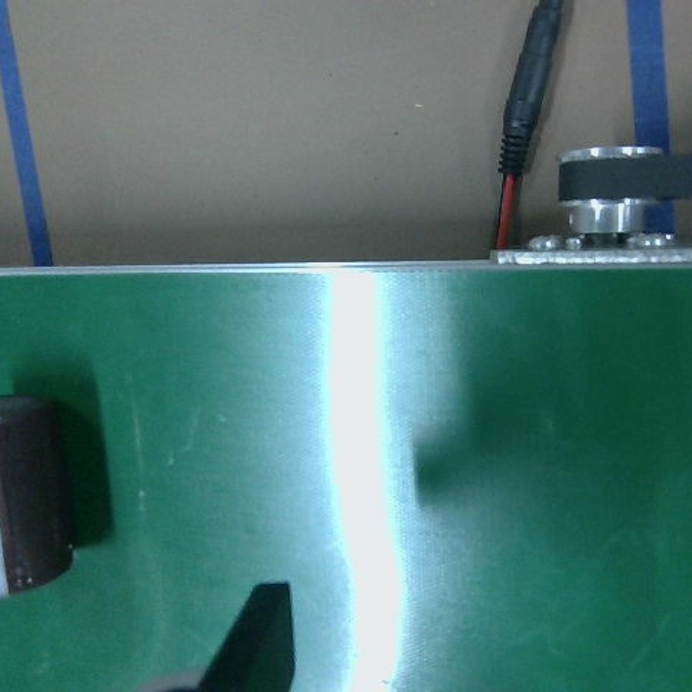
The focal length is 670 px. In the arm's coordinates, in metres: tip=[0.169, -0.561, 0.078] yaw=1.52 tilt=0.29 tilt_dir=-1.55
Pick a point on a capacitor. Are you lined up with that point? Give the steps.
Capacitor: at (25, 525)
Spot straight below the gripper: (500, 570)
Offset right in the image ≈ -0.136 m
Offset up in the image ≈ 0.005 m
Image right, in the arm's axes = (cos(yaw), sin(yaw)) = (cos(1.52), sin(1.52)) = (0.051, 0.999)
Image up, in the arm's axes = (-sin(yaw), cos(yaw)) = (-0.999, 0.051)
Move = offset right × image right + offset up × image up = -0.136 × (0.051, 0.999) + 0.005 × (-0.999, 0.051) = (-0.012, -0.136) m
Target = tip + move = (0.169, -0.561) + (-0.012, -0.136) = (0.157, -0.697) m
Distance to move = √((-0.012)² + (-0.136)²) = 0.137 m
Lined up (within 0.02 m)? 0.137 ≥ 0.02, so no
